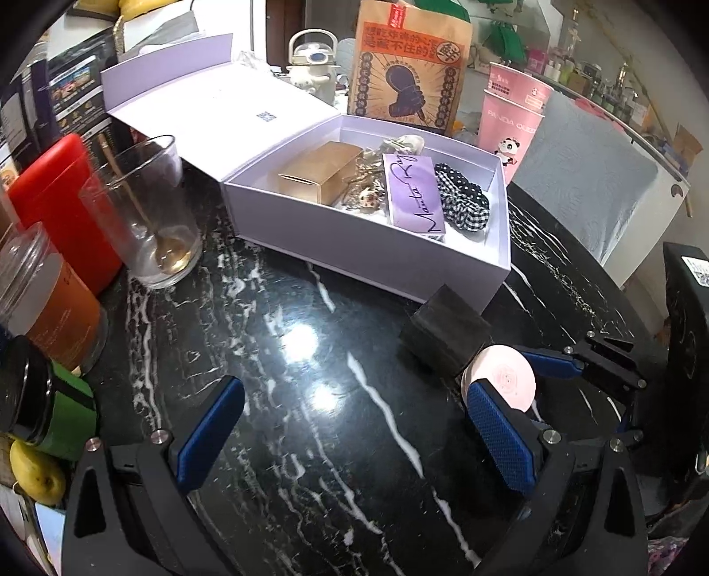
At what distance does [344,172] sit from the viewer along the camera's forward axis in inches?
9.67

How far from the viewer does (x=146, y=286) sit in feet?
0.601

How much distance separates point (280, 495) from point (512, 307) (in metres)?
0.219

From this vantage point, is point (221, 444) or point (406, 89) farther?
point (406, 89)

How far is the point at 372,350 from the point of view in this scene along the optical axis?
175mm

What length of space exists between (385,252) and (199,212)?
219 mm

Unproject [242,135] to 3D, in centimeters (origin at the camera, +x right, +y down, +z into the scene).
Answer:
(-10.8, -15.9, 21.4)

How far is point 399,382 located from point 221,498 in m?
0.132

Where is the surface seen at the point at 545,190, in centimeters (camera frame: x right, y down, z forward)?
(59.7, -33.9, 64.0)

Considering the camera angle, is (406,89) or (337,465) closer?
(337,465)

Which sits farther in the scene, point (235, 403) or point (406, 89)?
point (406, 89)

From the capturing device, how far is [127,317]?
0.174 m

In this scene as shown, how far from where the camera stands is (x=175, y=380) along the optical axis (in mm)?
150

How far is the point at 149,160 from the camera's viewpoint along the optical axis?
4.60 inches

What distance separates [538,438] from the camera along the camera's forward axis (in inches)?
2.45

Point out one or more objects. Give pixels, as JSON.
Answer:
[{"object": "yellow fruit", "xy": [35, 474]}]

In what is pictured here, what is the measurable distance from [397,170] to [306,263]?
123 mm

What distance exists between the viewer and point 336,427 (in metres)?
0.145
